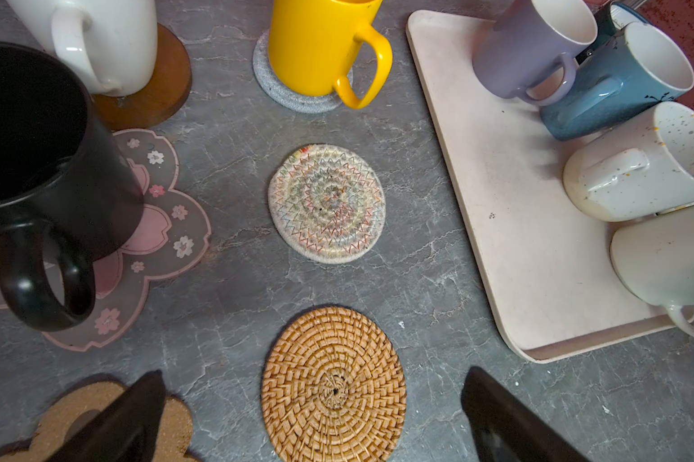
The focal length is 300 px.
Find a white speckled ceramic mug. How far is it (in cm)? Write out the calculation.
Location: (660, 163)
Opposite edges: (623, 123), (666, 209)
Size in pixels = sqrt((666 - 623)^2 + (209 - 123)^2) = 96 px
Actual size: about 8.6 cm
Depth = focal length * actual size / size in pixels = 300 * 8.6 / 96 = 26.9 cm
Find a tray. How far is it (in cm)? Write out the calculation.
Location: (564, 307)
Opposite edges: (452, 14), (594, 348)
Size in pixels = sqrt((594 - 452)^2 + (348 - 14)^2) = 363 px
Actual size: about 38.3 cm
Depth = focal length * actual size / size in pixels = 300 * 38.3 / 363 = 31.7 cm
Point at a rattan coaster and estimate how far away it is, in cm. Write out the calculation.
Location: (333, 376)
Opposite edges: (261, 395), (405, 395)
Size in pixels = 405 - 261 = 144 px
Actual size: about 10.6 cm
Depth = focal length * actual size / size in pixels = 300 * 10.6 / 144 = 22.1 cm
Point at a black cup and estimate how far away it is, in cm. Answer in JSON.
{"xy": [3, 156], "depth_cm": 18.4}
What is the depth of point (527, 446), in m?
0.067
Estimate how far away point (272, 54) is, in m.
0.277
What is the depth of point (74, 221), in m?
0.159
